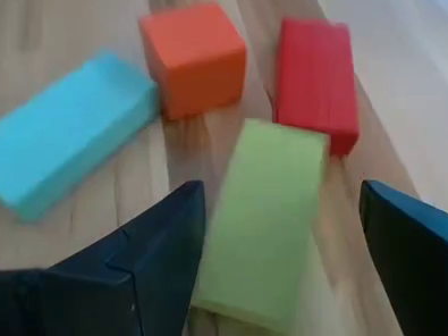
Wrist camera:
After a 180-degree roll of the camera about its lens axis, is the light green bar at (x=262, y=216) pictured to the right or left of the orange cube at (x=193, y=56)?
left
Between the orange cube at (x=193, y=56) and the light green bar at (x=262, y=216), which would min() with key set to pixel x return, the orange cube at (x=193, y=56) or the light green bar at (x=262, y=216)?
the orange cube
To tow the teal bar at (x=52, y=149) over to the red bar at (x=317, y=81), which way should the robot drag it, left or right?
right
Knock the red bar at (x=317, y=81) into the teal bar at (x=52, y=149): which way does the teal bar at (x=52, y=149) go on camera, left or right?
left
